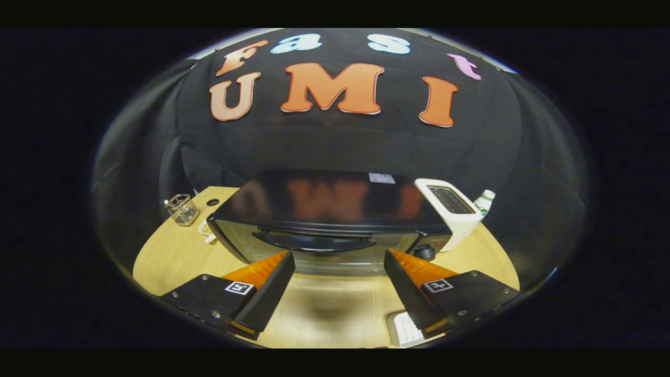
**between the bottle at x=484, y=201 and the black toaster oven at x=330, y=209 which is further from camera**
bottle

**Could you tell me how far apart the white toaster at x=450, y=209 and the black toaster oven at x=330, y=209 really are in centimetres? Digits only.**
26.7

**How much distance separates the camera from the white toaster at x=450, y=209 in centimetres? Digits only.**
31.9

